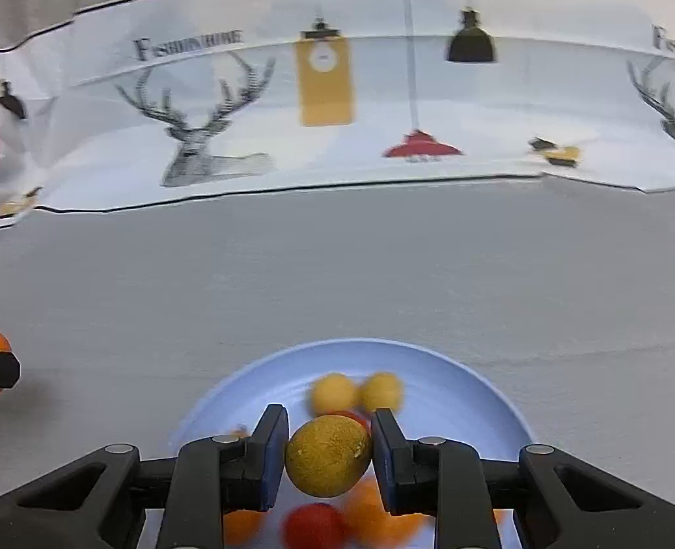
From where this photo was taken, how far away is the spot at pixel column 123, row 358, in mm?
328
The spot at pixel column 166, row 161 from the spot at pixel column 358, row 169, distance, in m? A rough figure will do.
0.23
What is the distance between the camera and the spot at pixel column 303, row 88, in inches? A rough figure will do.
21
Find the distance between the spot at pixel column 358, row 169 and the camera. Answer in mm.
478
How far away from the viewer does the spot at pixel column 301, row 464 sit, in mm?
124
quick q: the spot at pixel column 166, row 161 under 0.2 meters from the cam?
No.
